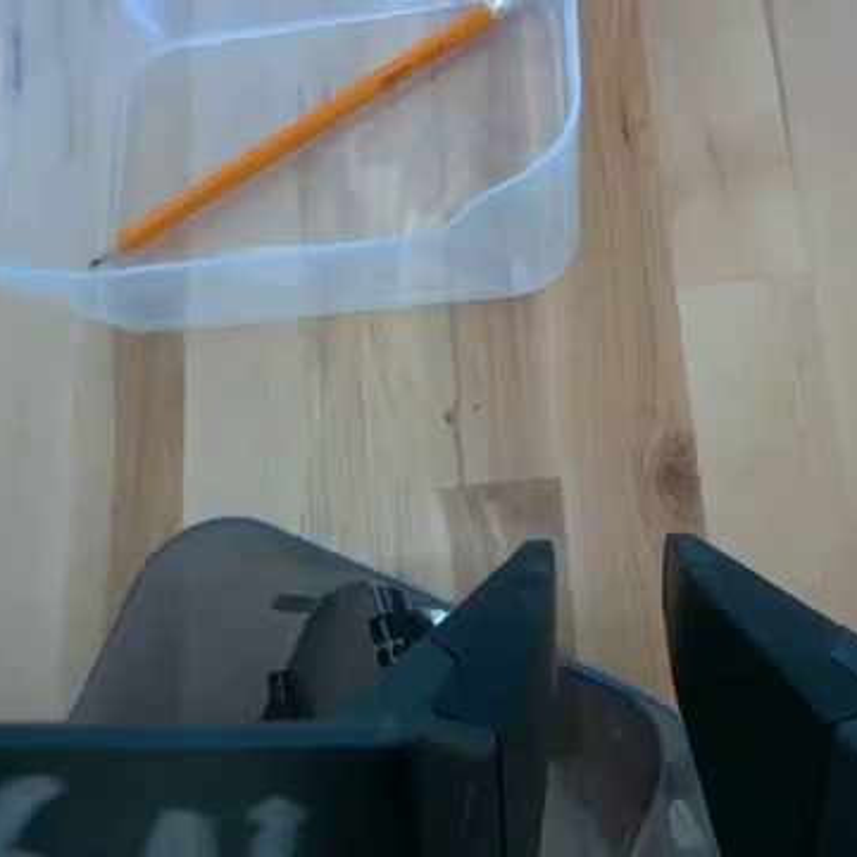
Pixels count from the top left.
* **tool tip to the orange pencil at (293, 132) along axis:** 21 cm
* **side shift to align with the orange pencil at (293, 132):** 10 cm left
